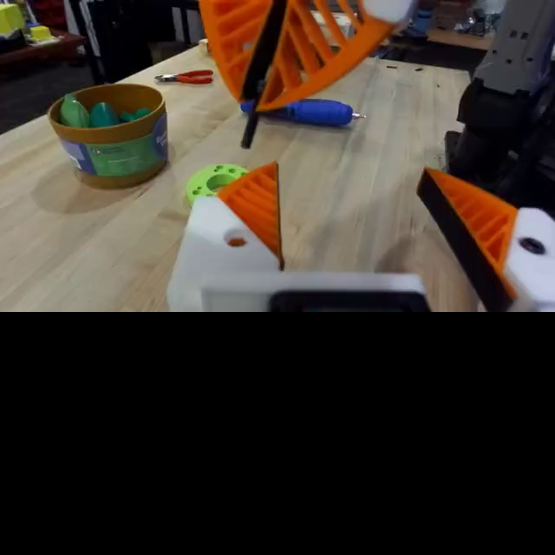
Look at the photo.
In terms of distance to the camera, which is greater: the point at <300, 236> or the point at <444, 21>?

the point at <444, 21>

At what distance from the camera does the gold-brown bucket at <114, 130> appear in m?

approximately 0.367 m

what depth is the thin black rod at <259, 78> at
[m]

approximately 0.129 m

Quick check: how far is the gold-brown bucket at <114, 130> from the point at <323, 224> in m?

approximately 0.272 m

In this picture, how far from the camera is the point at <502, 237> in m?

approximately 0.166 m

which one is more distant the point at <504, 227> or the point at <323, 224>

the point at <323, 224>

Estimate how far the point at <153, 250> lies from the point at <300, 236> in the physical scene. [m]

approximately 0.165 m

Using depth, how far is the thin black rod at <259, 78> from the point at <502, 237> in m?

approximately 0.151 m

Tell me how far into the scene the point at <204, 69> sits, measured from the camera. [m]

approximately 0.809 m

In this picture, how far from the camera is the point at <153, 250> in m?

approximately 0.347 m

